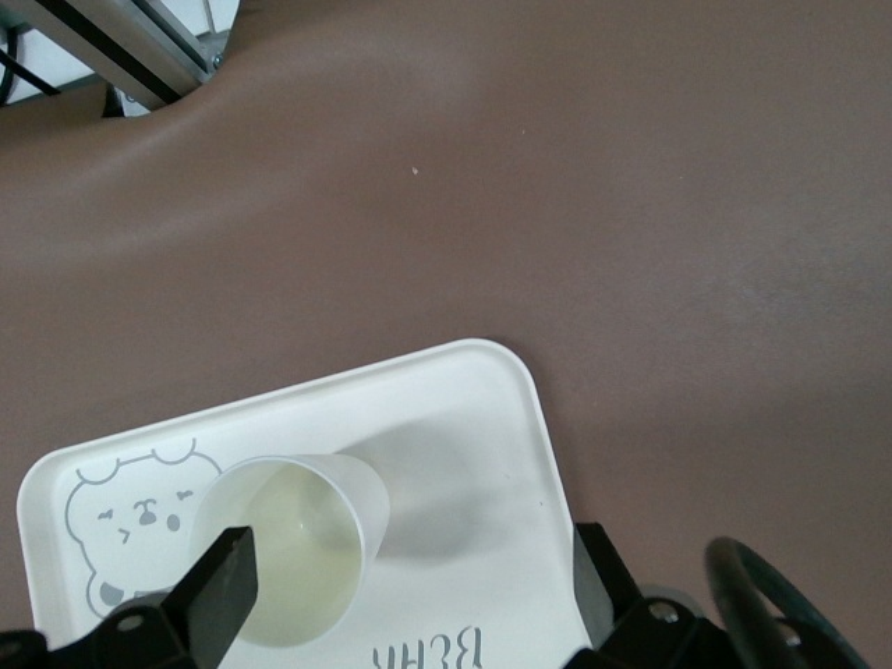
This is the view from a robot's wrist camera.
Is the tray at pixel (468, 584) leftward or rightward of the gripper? Right
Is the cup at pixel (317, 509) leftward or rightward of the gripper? Left
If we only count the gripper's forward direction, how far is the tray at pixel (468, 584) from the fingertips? 11.3 cm
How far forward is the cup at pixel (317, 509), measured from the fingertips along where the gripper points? 12.6 cm
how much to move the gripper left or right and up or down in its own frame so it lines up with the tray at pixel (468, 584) Right by 2.2 cm, then down by 8.6 cm
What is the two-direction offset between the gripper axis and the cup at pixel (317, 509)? Left by 6.0 cm, then down by 5.0 cm
